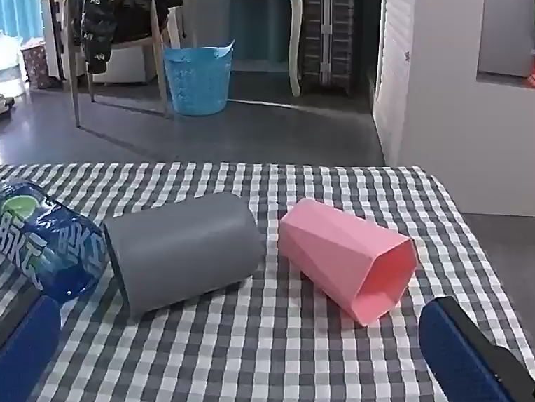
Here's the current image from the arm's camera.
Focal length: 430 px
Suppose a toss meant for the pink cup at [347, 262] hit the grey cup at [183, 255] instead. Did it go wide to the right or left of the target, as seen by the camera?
left
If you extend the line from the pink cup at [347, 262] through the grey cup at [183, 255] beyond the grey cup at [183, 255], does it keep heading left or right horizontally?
left
